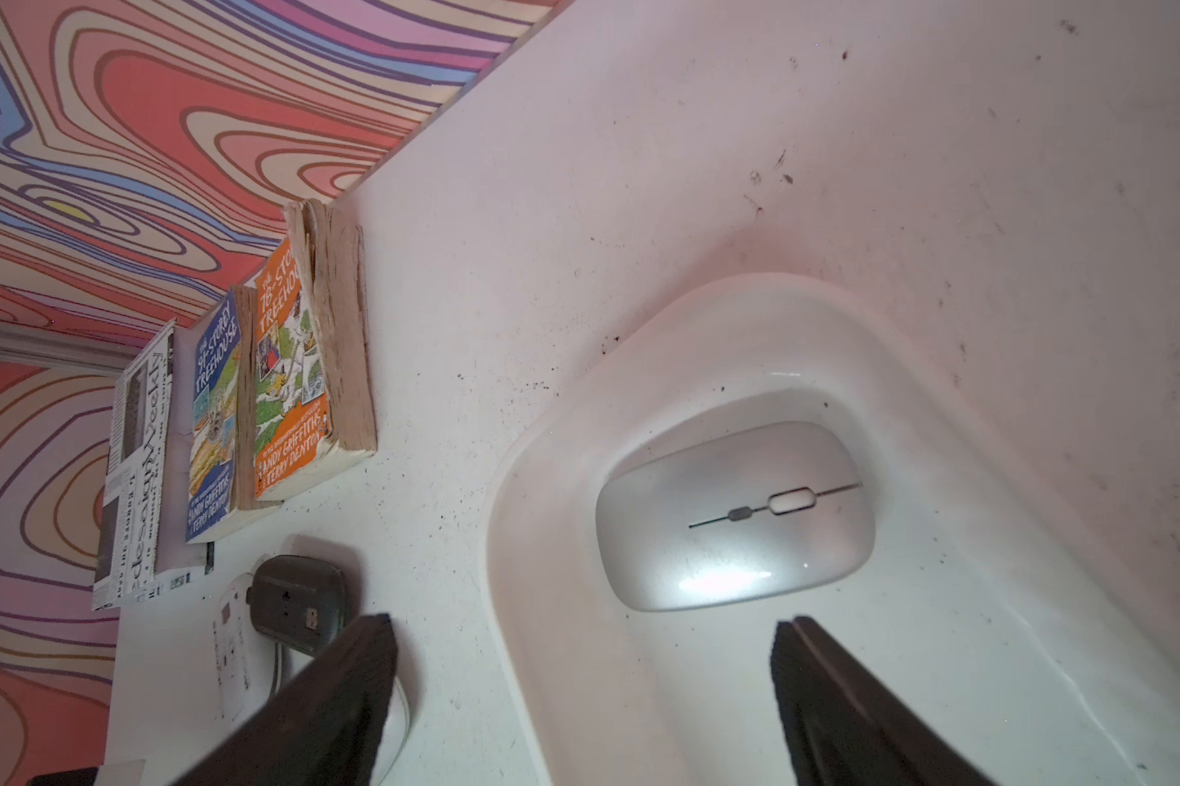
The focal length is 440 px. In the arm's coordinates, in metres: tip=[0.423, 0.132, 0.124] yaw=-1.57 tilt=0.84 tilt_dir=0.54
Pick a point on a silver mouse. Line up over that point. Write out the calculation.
Silver mouse: at (733, 524)
Spot straight below the gripper: (712, 581)
Error right in the picture ≈ 0.009 m
Error up in the picture ≈ 0.021 m
Picture right, in the arm's axes = (cos(yaw), sin(yaw)) = (cos(-1.57), sin(-1.57)) = (0.001, -1.000)
Picture up, in the arm's axes = (-sin(yaw), cos(yaw)) = (1.000, 0.001)
Move = error right × picture right + error up × picture up = 0.009 × (0.001, -1.000) + 0.021 × (1.000, 0.001) = (0.021, -0.009) m
New position = tip + move = (0.423, 0.132) + (0.021, -0.009) = (0.444, 0.123) m
Length of the move = √(0.021² + (-0.009)²) = 0.023 m
Lined up before moving (within 0.02 m)? 0.023 ≥ 0.02, so no
